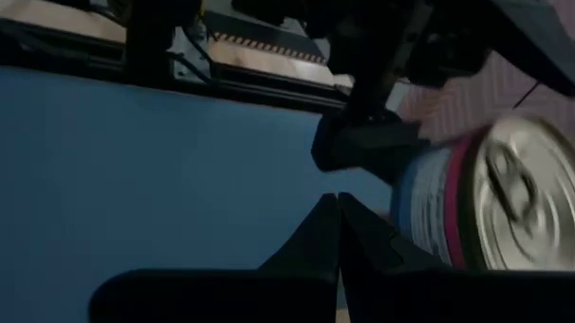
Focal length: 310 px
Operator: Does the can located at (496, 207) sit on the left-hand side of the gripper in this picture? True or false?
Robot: False.
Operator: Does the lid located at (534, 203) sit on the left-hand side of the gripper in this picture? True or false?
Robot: False.
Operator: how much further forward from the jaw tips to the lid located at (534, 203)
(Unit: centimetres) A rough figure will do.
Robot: 2 centimetres.
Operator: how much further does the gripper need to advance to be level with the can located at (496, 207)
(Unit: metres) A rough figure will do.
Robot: 0.01 metres.
